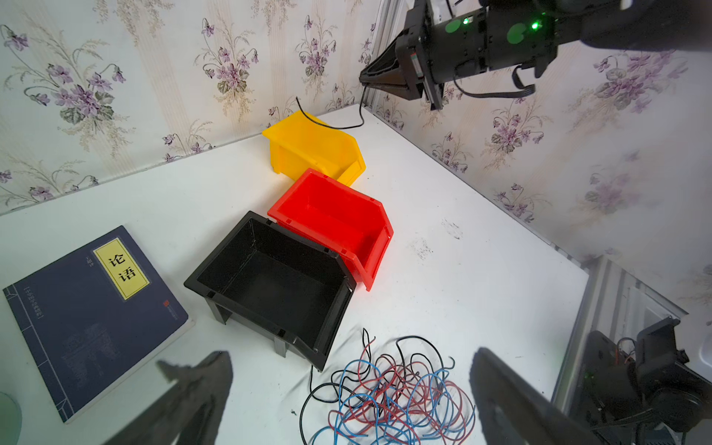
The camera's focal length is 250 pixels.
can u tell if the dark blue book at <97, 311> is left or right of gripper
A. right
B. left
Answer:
B. left
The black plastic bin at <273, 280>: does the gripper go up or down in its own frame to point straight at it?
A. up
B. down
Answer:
B. down
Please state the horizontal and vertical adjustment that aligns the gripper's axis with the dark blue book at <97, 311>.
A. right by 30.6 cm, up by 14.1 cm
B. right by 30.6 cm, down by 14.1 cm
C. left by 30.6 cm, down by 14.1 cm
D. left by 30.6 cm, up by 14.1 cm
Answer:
C. left by 30.6 cm, down by 14.1 cm
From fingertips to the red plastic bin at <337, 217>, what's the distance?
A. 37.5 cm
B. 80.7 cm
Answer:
A. 37.5 cm
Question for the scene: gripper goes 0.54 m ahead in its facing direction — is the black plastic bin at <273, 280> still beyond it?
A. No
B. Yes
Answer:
A. No
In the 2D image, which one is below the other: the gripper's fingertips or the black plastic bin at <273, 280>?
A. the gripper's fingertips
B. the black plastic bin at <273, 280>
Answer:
A. the gripper's fingertips
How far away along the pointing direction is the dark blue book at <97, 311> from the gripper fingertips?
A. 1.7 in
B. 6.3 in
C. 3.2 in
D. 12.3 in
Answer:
B. 6.3 in
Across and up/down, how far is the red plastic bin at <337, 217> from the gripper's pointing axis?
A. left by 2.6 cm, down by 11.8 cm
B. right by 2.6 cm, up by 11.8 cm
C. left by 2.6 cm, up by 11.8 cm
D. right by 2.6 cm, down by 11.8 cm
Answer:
A. left by 2.6 cm, down by 11.8 cm
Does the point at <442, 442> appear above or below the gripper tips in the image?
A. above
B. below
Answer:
B. below
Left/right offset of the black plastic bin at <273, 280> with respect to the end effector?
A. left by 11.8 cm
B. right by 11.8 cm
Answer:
A. left by 11.8 cm
